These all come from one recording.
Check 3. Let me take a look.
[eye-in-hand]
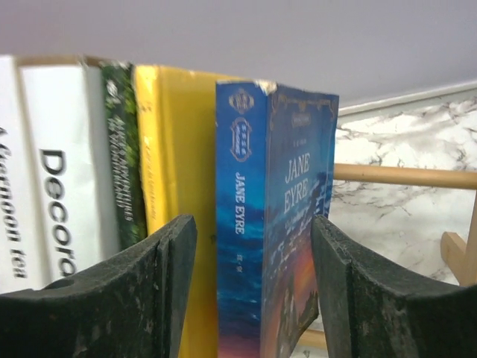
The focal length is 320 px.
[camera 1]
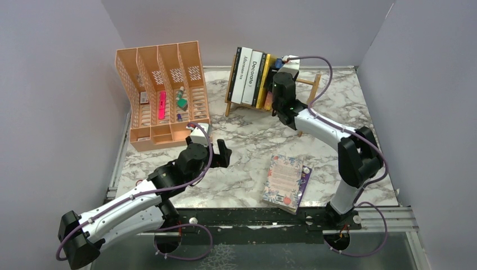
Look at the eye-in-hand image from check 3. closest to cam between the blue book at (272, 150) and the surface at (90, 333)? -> the surface at (90, 333)
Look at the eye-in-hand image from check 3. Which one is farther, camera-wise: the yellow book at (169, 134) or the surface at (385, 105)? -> the surface at (385, 105)
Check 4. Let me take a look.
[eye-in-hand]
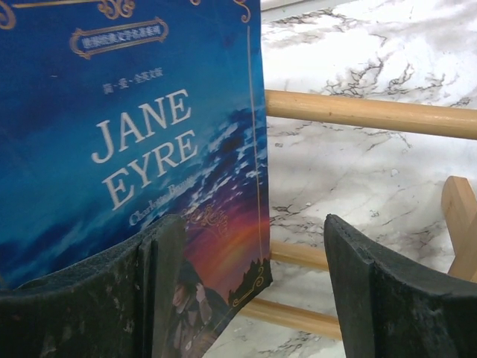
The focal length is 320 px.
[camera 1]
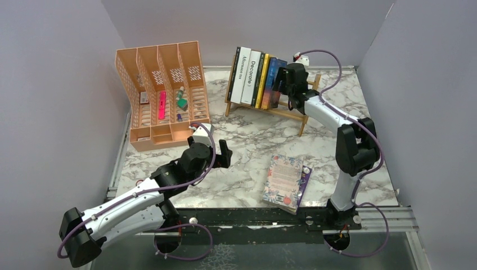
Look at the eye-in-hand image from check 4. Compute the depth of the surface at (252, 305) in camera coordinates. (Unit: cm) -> about 24.3 cm
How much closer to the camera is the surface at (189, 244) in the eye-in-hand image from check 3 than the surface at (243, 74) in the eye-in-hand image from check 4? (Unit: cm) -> 2.4 cm
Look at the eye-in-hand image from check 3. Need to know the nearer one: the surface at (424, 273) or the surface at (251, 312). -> the surface at (251, 312)
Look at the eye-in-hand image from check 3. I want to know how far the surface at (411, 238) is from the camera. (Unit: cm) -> about 35.3 cm
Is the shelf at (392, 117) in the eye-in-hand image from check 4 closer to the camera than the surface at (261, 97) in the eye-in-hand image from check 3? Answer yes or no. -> no
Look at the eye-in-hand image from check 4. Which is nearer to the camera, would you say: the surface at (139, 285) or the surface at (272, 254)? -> the surface at (139, 285)
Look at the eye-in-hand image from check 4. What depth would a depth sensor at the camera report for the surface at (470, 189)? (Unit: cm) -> about 22.4 cm
